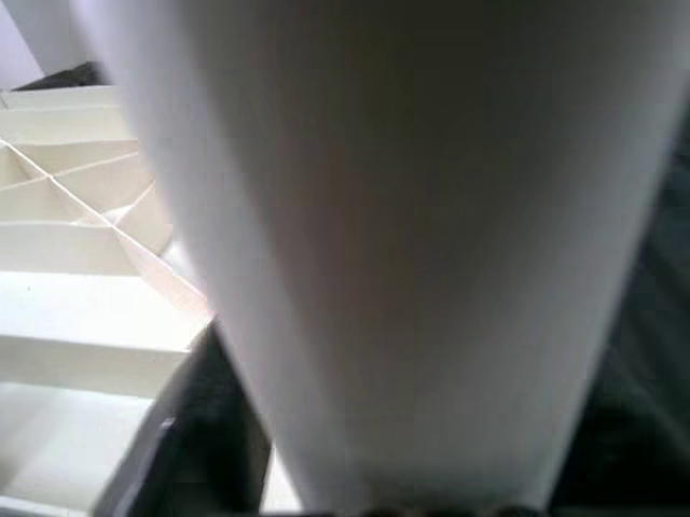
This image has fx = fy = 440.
Prompt: From this vantage point, how far off is the spot at (285, 341)?
Response: By my estimate, the spot at (285, 341) is 6.2 cm from the camera.

Prompt: Are the camera and the spot at (9, 134) more than 20 cm apart? Yes or no?
Response: yes

Prompt: From the camera's point of view, which is nearer: the spot at (132, 316) or the spot at (242, 297)?
Response: Of the spot at (132, 316) and the spot at (242, 297), the one in front from the camera's view is the spot at (242, 297).

Prompt: For this image, is the spot at (97, 215) less than 10 cm away from the camera? Yes or no?
Response: no

Prompt: What's the depth to the spot at (509, 355)?
Response: The camera sees the spot at (509, 355) at a depth of 5.9 cm.

Prompt: Can you tell how far the spot at (374, 285) is from the camera?
Response: The range from the camera to the spot at (374, 285) is 5.4 cm.

Prompt: Using depth, how far is the spot at (509, 355) from the spot at (132, 316)?
Response: Taking depth into account, the spot at (509, 355) and the spot at (132, 316) are 21.0 cm apart.

